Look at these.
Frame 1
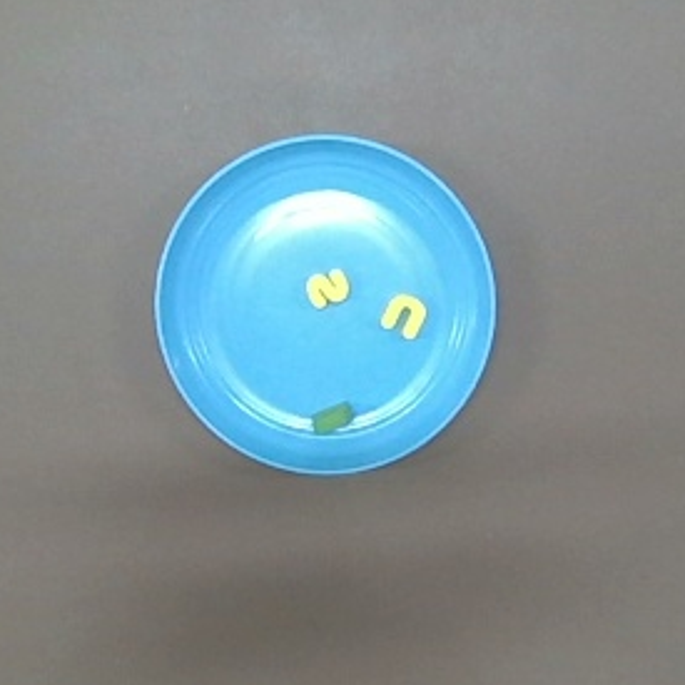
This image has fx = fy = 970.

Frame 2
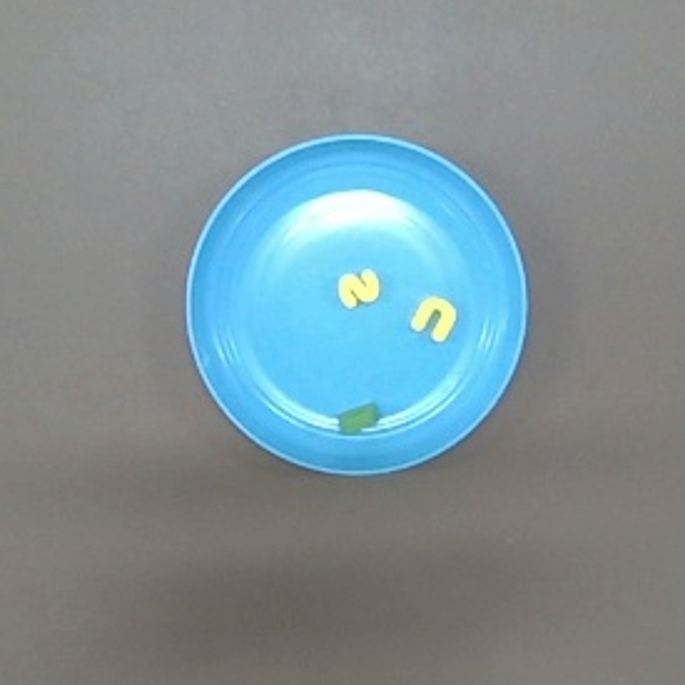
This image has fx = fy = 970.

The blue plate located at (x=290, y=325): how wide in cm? About 19.9 cm, judging by the image.
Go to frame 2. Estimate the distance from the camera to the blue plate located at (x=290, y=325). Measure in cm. Close to 57.8 cm.
